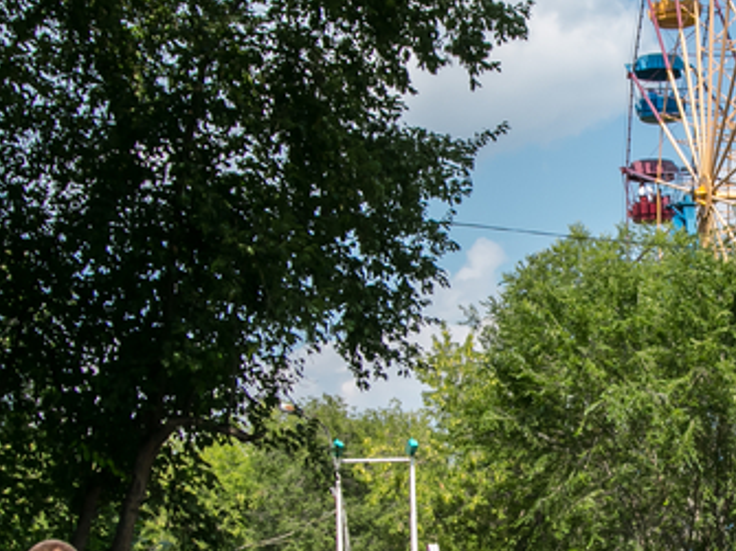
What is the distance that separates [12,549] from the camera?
58.7ft

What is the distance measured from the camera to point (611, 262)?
24.7 metres

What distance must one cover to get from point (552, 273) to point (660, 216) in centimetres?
2769

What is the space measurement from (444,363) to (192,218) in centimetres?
3421

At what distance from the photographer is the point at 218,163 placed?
15087 millimetres

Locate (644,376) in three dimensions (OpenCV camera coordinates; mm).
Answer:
(4354, 1581, 22115)

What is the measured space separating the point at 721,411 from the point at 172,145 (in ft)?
35.7

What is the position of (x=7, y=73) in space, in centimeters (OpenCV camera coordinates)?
(-355, -199, 1486)

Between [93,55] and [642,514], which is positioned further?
[642,514]

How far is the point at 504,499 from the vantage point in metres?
25.8

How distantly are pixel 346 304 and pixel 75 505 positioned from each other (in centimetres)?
362

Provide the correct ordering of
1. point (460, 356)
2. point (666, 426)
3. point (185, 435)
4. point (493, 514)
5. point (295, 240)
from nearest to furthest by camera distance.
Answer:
point (295, 240) → point (185, 435) → point (666, 426) → point (493, 514) → point (460, 356)

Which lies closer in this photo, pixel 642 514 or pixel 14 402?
pixel 14 402

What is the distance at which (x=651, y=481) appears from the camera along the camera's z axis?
2256cm

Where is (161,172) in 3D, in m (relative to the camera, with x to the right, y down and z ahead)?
(-2.09, -1.04, 15.06)

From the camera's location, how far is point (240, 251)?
1378 cm

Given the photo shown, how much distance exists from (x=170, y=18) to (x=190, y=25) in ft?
0.96

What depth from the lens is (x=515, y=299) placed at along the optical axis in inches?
1015

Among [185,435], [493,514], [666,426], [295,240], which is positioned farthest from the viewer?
[493,514]

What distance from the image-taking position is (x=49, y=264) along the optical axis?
15.4 meters

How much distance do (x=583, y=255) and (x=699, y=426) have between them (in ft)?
18.0

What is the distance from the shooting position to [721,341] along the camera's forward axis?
22817 mm
